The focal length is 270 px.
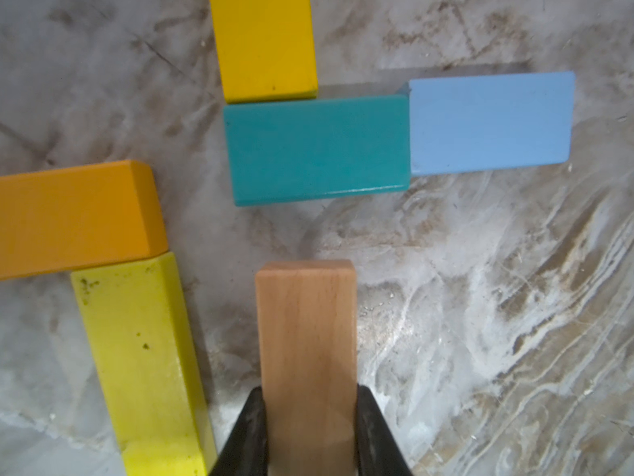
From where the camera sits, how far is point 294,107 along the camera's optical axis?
0.09 metres

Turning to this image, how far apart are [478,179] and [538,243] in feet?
0.13

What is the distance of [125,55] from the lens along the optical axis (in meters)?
0.09

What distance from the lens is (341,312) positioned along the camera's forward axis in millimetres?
78

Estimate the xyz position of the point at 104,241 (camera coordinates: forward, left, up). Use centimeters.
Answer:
(8.4, 6.7, -0.1)

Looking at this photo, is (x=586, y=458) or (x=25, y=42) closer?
(x=25, y=42)

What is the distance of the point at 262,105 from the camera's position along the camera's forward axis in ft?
0.28

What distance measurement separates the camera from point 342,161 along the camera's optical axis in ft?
0.30

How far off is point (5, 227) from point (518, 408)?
21.3 cm

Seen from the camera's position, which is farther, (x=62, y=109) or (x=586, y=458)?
(x=586, y=458)

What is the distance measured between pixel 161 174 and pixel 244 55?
1.89 inches

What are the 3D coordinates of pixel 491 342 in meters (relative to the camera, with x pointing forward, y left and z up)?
(0.123, -0.079, -0.044)

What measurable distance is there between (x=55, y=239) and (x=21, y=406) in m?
0.07

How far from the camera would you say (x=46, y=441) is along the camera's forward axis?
10.4 cm

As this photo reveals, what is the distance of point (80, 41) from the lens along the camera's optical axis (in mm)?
90

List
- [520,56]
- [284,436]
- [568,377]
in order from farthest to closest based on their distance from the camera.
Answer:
1. [568,377]
2. [520,56]
3. [284,436]

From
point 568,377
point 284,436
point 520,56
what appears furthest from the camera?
point 568,377

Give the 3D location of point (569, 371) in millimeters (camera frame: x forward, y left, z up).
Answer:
(130, -121, -60)

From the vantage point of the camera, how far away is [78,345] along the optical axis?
0.10 meters

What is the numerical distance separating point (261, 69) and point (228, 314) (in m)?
0.08

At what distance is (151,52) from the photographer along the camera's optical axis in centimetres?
9.3

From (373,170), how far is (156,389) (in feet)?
0.34

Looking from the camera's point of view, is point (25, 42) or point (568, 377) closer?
point (25, 42)
